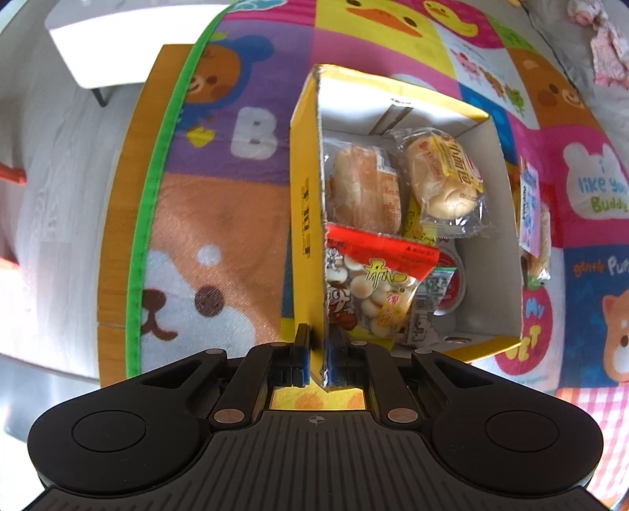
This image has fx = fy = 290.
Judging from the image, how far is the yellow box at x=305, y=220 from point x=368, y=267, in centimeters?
4.2 cm
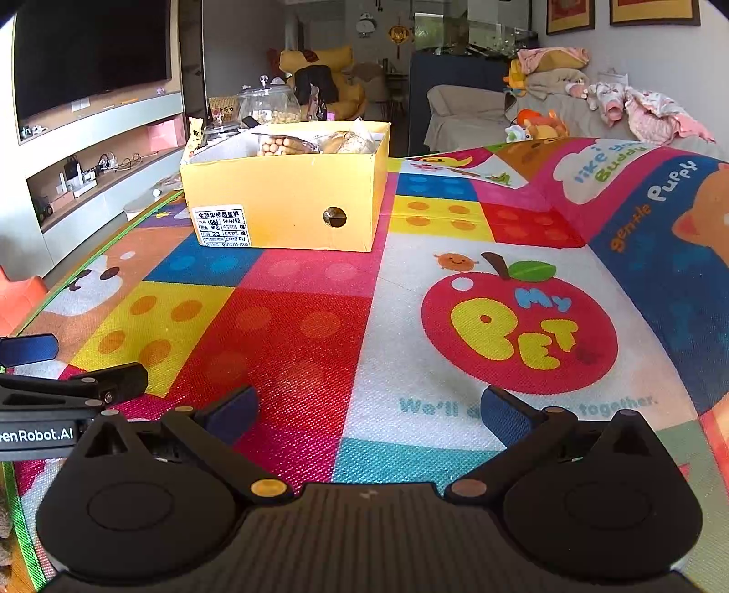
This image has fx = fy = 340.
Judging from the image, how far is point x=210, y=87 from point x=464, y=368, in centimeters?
374.4 cm
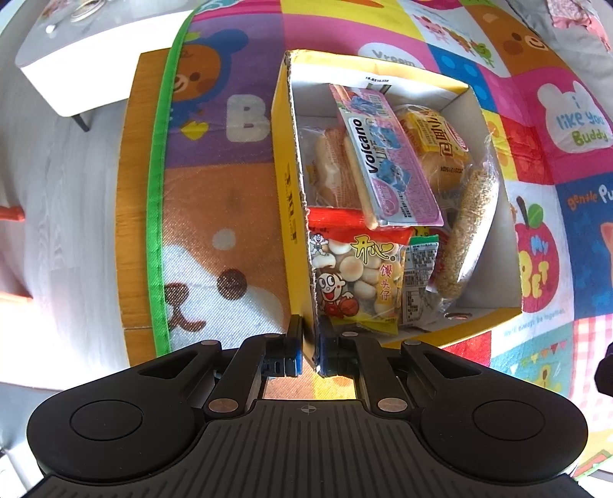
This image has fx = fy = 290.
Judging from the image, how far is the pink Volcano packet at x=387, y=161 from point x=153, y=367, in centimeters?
14.9 cm
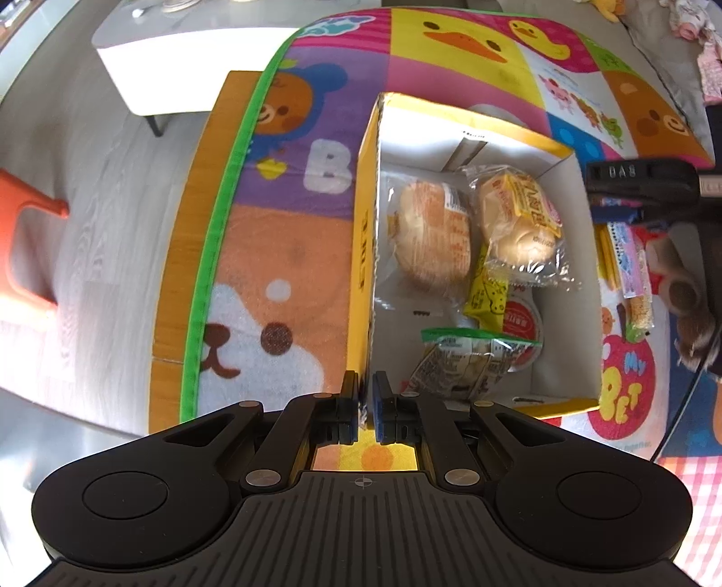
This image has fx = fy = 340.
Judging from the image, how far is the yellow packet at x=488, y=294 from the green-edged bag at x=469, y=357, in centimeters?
4.8 cm
